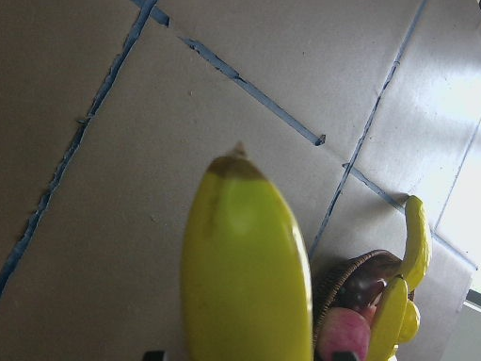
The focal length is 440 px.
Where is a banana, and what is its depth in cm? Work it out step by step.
Location: (417, 256)
Endpoints: (405, 242), (430, 245)
Span in pixels = √((430 − 405)² + (245 − 242)²) = 25 px
Physical span ≈ 4.0 cm
Depth = focal length × physical span ÷ span in pixels = 440 × 4.0 ÷ 25 = 70.4 cm
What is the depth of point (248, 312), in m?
0.104
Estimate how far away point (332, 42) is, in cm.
54.3
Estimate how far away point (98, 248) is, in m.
0.388
